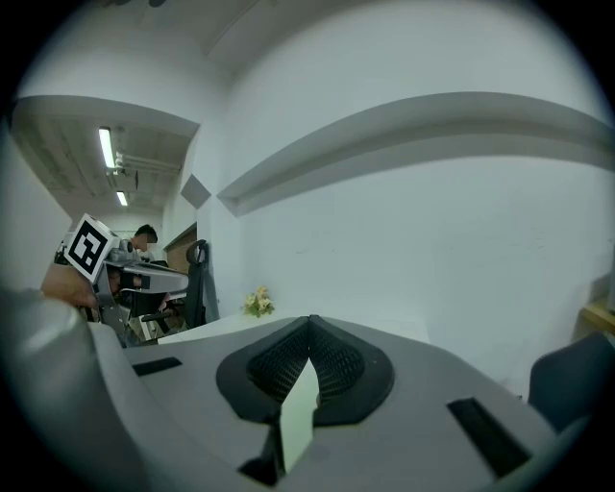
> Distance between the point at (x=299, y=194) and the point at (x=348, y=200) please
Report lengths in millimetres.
~252 millimeters
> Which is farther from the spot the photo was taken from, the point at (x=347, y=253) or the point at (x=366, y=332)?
the point at (x=347, y=253)
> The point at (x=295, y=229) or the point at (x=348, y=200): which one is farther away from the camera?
the point at (x=295, y=229)
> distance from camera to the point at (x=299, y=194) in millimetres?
~687 millimeters
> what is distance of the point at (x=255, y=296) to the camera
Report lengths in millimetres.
~678 millimeters
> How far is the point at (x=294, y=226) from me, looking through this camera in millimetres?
~708 millimeters
